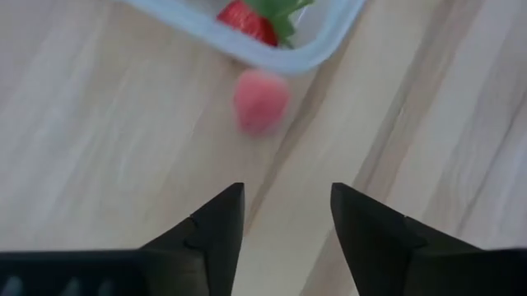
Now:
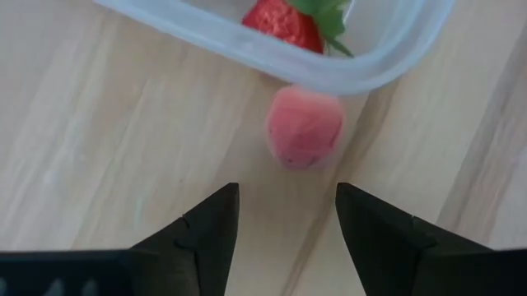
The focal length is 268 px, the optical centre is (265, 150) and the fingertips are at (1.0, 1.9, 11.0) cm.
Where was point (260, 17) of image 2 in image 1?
[231, 16]
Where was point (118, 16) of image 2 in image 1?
[122, 8]
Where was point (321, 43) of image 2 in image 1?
[275, 39]
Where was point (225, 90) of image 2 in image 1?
[198, 70]
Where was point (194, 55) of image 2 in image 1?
[176, 40]
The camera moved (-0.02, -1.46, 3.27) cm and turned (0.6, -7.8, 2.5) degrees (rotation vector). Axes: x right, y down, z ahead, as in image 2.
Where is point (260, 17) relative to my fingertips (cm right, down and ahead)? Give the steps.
Same point in image 1: (231, 16)
Lens distortion: small
Corrected for the turn = (231, 16) rotated by (-0.6, 7.8, -2.5) degrees = (262, 22)
Parallax in y = 22 − 17 = 5 px, too small to triangulate
Depth ≈ 9.0 cm
Right of the camera = (x − centre x) × depth ÷ focal length = (260 − 265) × 9.0 ÷ 268 = -0.2 cm
Down from the camera = (y − centre y) × depth ÷ focal length = (17 − 150) × 9.0 ÷ 268 = -4.5 cm
Offset = (right, down, depth) − fingertips = (-0.2, -4.5, 9.0) − (1.0, 1.9, 11.0) = (-1.2, -6.4, -2.0) cm
Would the fingertips close on that exact spot? no
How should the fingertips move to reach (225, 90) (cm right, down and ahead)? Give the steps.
Same point in image 1: (198, 70)
Lens distortion: small, but there's too little parallax to triangulate reliably
Depth ≈ 11.8 cm
Right of the camera = (x − centre x) × depth ÷ focal length = (225 − 265) × 11.8 ÷ 268 = -1.8 cm
Down from the camera = (y − centre y) × depth ÷ focal length = (90 − 150) × 11.8 ÷ 268 = -2.6 cm
Offset = (right, down, depth) − fingertips = (-1.8, -2.6, 11.8) − (1.0, 1.9, 11.0) = (-2.8, -4.5, 0.8) cm
Would the fingertips close on that exact spot? no
